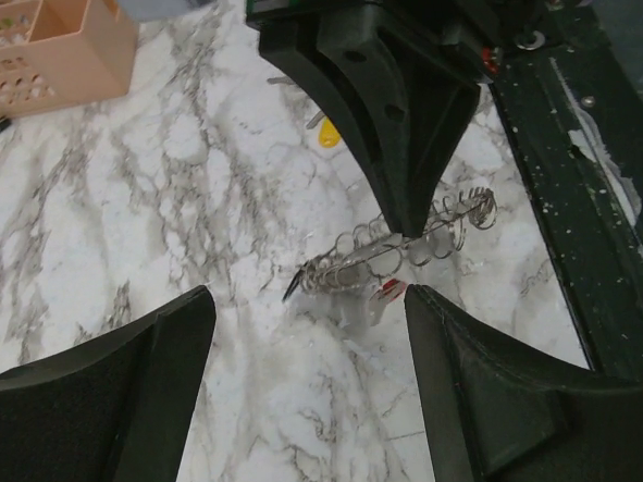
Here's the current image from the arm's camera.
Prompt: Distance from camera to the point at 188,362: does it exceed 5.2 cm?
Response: yes

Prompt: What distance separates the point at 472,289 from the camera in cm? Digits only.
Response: 34.5

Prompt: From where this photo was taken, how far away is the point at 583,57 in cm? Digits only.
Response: 43.2

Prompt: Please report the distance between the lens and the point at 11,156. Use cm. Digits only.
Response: 51.3

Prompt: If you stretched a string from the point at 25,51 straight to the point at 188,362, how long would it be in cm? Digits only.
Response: 50.0

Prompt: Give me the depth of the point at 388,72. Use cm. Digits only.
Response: 14.6

